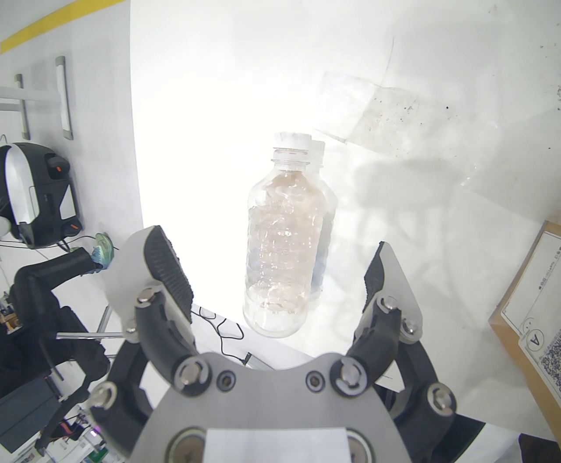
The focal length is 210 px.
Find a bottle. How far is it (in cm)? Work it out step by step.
Location: (287, 204)
Edge pixels: (280, 337), (290, 132)
Size in the image = sqrt((290 - 280)**2 + (337 - 132)**2) = 205 px
True size ~ 17.4 cm
Depth = focal length * true size / size in the image = 210 * 17.4 / 205 = 17.8 cm
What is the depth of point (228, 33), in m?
0.183
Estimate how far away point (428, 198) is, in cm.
16.4
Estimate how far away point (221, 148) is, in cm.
22.3
